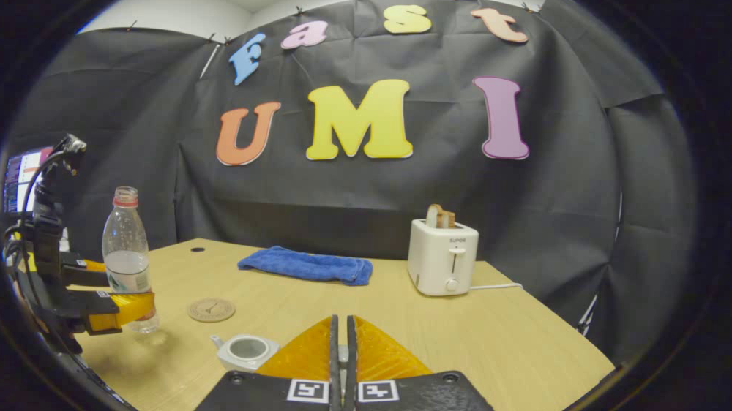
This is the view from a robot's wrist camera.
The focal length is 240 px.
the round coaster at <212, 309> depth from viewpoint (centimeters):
32
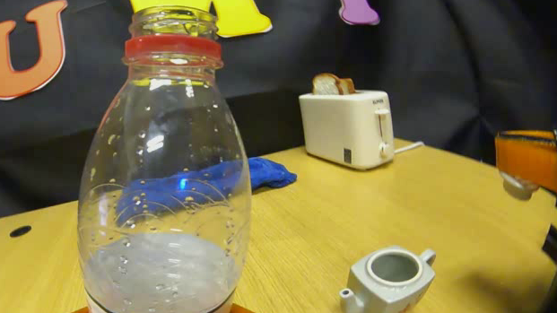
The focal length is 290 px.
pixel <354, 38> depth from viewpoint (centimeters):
75
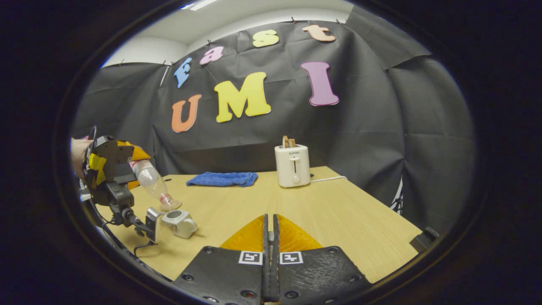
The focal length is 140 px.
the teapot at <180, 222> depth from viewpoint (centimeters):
19
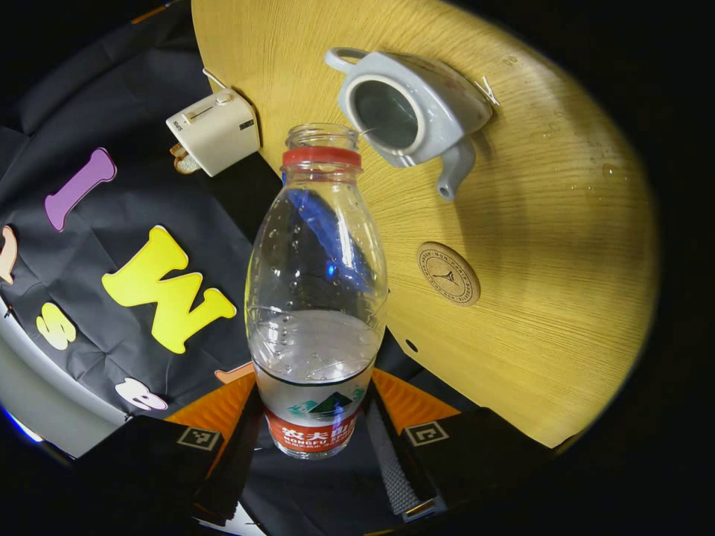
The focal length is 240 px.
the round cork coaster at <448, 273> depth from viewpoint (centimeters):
29
